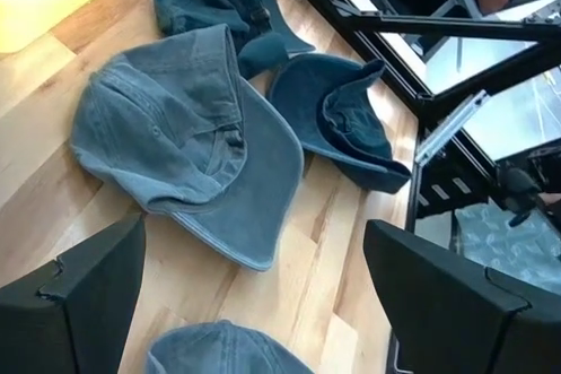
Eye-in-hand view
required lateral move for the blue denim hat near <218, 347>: Left.
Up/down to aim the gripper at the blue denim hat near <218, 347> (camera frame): Down.
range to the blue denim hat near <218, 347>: 292 millimetres.
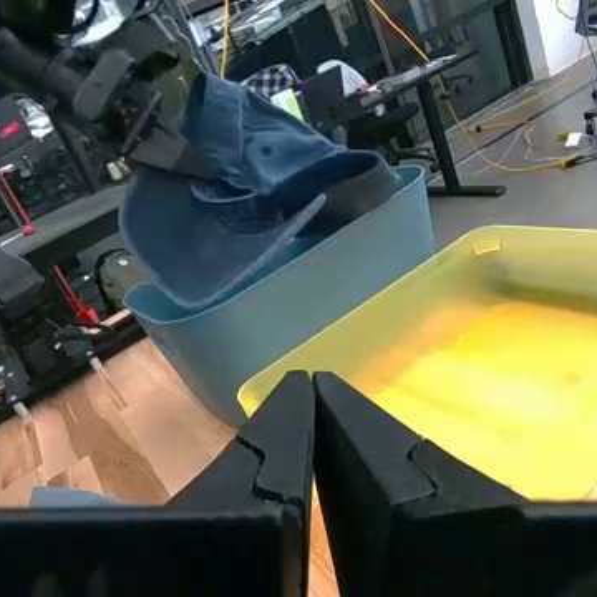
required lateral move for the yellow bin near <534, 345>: Right.
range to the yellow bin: 387 millimetres.
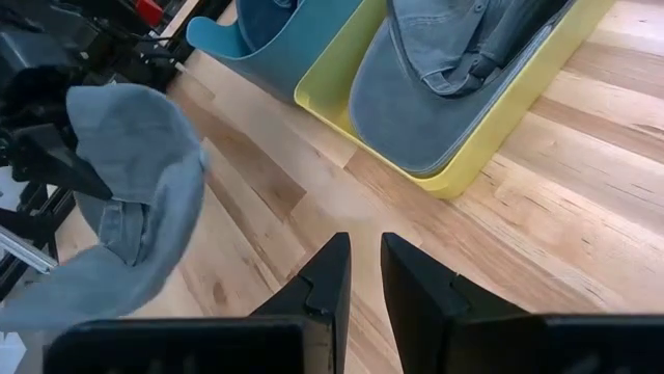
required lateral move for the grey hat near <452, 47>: Right.
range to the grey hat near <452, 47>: 324 millimetres.
